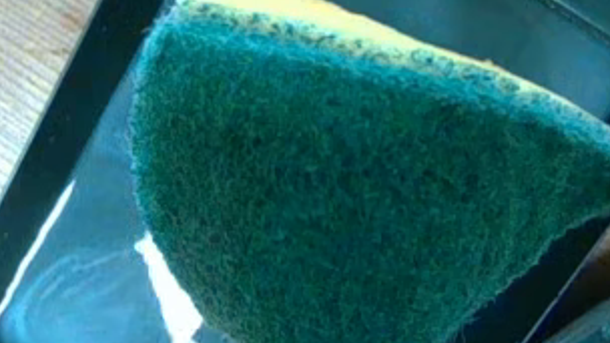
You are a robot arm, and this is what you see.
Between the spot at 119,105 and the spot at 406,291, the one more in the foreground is the spot at 406,291.
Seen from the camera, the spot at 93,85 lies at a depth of 24.6 centimetres.
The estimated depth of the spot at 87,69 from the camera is 23.7 centimetres.
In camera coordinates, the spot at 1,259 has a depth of 26.1 centimetres.
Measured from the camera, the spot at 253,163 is 6.5 centimetres away.
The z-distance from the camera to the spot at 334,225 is 6.6 centimetres.
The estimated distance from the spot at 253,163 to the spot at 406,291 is 2.1 centimetres.
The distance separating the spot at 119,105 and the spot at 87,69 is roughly 3.1 centimetres.
